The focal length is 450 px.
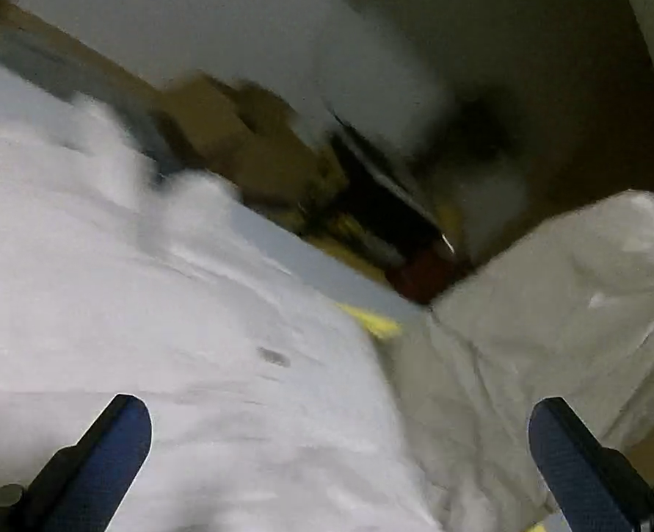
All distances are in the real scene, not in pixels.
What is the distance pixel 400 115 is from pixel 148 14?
1133 millimetres

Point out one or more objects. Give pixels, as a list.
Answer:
- white jacket [55, 325]

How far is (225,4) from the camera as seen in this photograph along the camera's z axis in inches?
56.00

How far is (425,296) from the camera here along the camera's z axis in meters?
2.124

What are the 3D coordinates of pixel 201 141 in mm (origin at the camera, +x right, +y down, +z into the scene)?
(-362, -356, 1236)

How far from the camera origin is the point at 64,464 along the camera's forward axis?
0.076 meters

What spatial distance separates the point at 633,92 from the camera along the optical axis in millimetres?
2006

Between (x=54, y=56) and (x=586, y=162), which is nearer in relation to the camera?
(x=54, y=56)

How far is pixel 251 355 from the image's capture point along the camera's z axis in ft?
1.293

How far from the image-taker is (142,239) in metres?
0.405

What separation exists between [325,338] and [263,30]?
143.0 centimetres

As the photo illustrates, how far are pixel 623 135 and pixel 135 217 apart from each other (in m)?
2.518

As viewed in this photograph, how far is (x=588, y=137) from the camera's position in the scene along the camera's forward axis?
2.171m

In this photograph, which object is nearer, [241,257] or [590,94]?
[241,257]

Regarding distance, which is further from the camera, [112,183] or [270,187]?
[270,187]

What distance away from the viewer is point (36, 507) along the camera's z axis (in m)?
0.062

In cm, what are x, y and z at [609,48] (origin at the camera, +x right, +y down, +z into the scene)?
(144.3, -112.2, 179.9)

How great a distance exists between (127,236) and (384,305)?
53.8 cm
